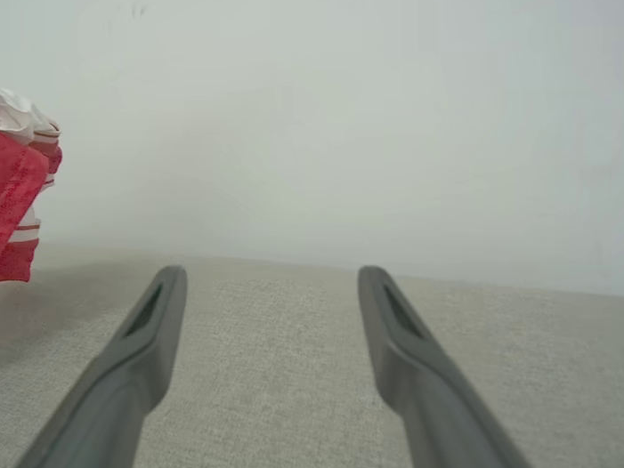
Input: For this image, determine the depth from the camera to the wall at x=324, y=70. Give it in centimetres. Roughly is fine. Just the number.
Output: 51
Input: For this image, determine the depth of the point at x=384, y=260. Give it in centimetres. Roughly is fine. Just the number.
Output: 58
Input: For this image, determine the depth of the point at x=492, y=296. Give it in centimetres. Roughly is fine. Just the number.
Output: 38
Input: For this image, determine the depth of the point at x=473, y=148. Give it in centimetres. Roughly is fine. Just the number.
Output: 50
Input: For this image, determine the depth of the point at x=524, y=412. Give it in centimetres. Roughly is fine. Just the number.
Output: 25
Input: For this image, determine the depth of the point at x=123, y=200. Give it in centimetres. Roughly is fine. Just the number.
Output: 63
